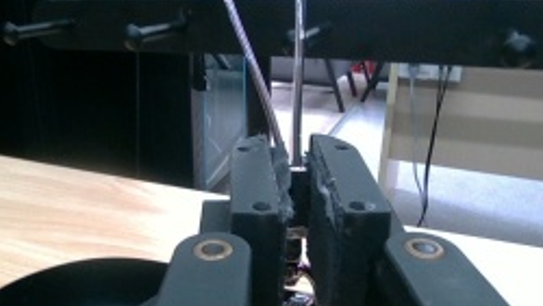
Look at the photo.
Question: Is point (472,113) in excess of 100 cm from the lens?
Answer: Yes

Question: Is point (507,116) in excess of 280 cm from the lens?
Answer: No

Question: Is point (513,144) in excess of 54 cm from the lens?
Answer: Yes

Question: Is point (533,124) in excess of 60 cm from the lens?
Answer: Yes

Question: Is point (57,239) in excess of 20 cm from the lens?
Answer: Yes

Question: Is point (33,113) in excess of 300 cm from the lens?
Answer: No

